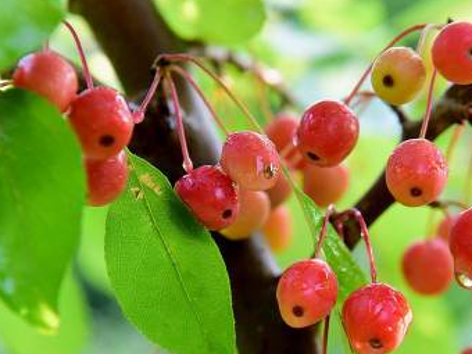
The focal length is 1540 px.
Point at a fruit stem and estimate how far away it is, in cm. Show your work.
Pixel: (215, 79)
Endpoints: (160, 54), (263, 129)
Size in pixels = sqrt((263 - 160)**2 + (129 - 54)**2) = 127 px
True size ~ 2.1 cm
Distance from the camera = focal length * true size / size in pixels = 1540 * 2.1 / 127 = 25.5 cm
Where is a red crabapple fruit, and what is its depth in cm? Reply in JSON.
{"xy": [375, 319], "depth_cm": 23.0}
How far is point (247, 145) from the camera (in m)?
0.234
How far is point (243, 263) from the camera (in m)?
0.282
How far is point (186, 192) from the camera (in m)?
0.235
